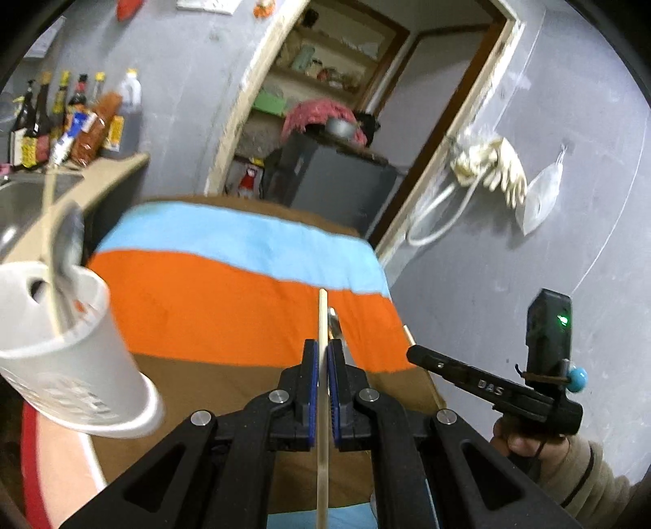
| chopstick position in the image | (322, 407) |
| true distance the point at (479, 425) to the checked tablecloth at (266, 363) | Not in view. |
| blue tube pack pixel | Not in this picture. |
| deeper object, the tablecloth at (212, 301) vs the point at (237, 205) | The point at (237, 205). |
